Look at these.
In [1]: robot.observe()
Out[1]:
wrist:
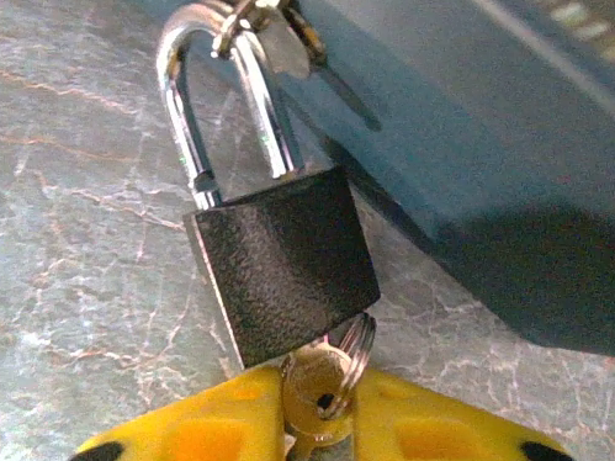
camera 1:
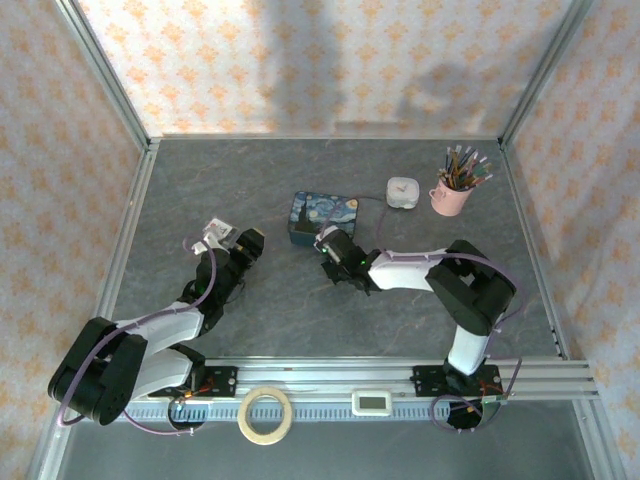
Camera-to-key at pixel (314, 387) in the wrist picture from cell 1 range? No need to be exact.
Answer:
around 9 centimeters
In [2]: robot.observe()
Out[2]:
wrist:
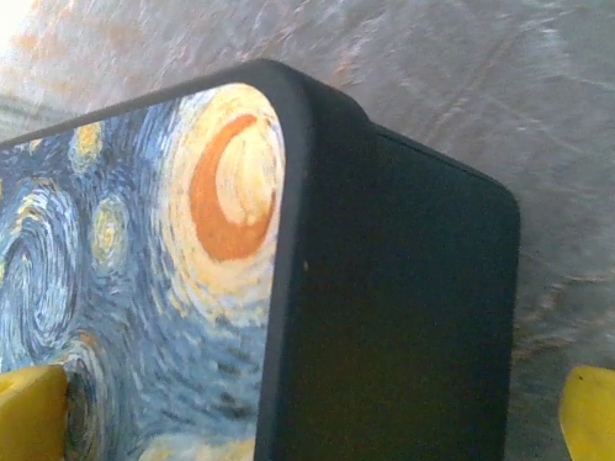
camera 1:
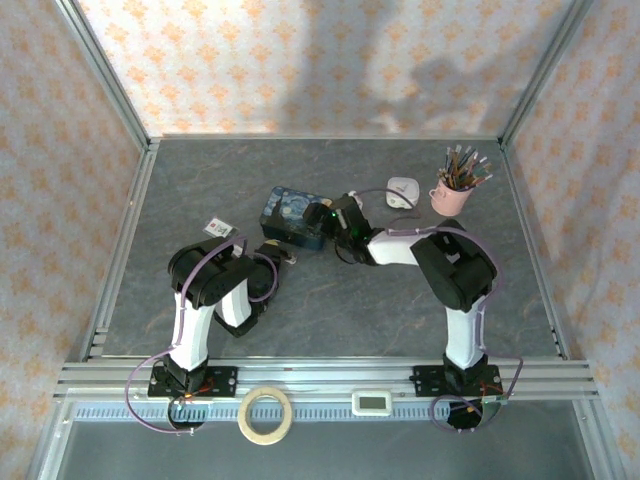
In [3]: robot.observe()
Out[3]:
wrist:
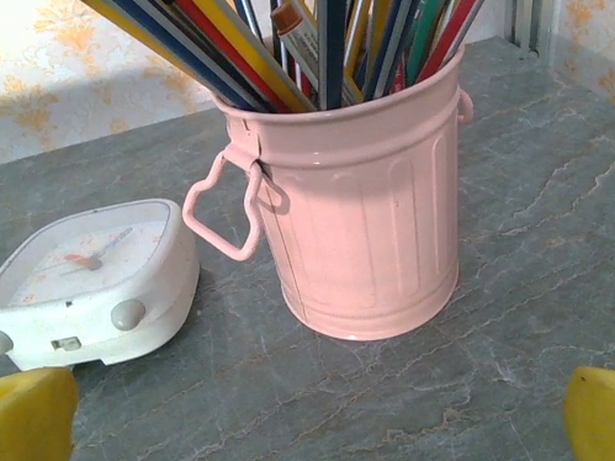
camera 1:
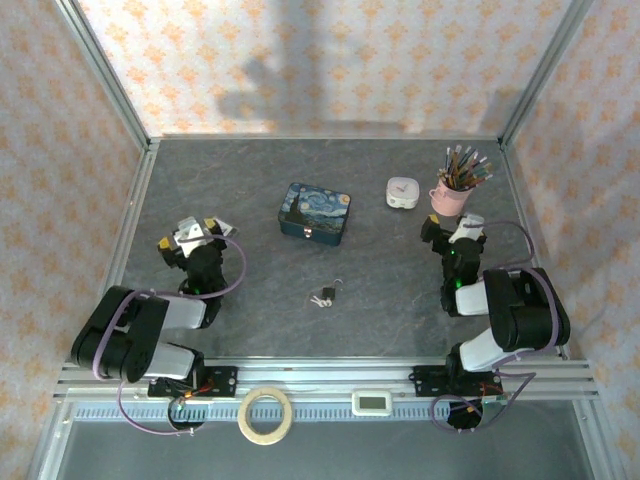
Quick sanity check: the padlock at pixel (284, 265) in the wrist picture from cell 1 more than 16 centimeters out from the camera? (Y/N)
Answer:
N
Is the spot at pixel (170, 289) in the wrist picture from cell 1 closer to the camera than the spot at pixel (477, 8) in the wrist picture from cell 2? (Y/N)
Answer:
Y
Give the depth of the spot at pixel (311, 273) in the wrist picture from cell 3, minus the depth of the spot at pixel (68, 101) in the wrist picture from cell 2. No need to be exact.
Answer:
-14 centimeters
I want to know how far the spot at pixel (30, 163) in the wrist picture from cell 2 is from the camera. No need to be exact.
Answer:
around 13 centimeters
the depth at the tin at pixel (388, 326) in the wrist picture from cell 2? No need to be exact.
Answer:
around 8 centimeters
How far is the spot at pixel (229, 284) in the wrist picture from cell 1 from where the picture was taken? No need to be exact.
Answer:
around 7 centimeters
